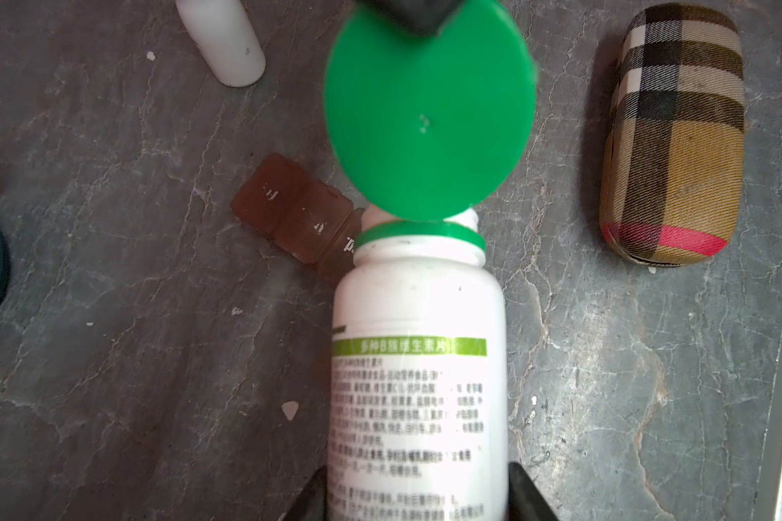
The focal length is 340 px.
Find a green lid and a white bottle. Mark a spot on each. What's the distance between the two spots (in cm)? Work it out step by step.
Green lid: at (428, 104), depth ≈ 6.0 cm
White bottle: at (216, 21), depth ≈ 18.2 cm
Gap in the image plane ≈ 15.4 cm
Depth gap = 18.2 - 6.0 = 12.2 cm
Total distance = sqrt(gap in the image plane^2 + depth gap^2) = sqrt(15.4^2 + 12.2^2) = 19.6 cm
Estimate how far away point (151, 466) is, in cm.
16.9
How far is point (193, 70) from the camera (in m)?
0.224
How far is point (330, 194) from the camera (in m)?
0.179
